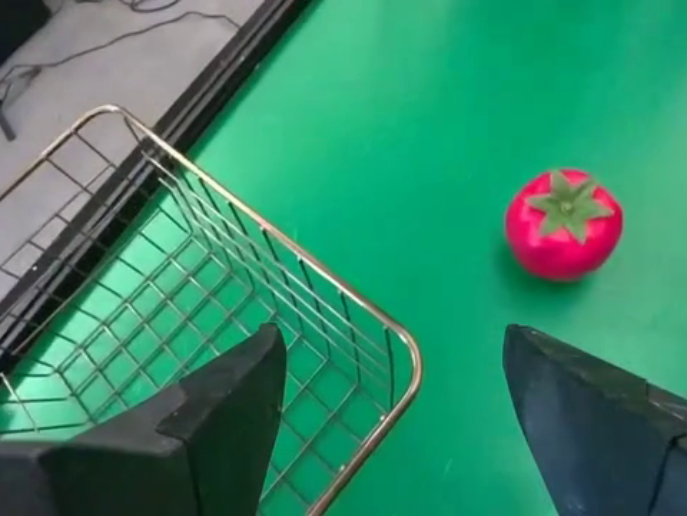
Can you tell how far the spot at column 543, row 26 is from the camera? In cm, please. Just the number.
42.0
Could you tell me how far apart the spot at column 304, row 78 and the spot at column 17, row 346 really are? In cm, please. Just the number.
35.7
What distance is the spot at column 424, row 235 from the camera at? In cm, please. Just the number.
35.7
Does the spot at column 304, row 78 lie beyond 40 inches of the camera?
no
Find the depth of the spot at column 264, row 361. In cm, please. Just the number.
8.7
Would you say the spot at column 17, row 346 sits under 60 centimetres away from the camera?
yes
